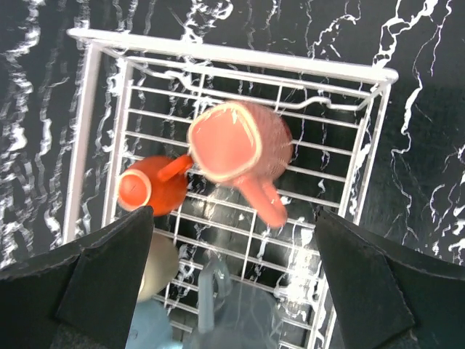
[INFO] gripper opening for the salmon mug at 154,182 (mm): 70
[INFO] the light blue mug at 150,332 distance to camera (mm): 287
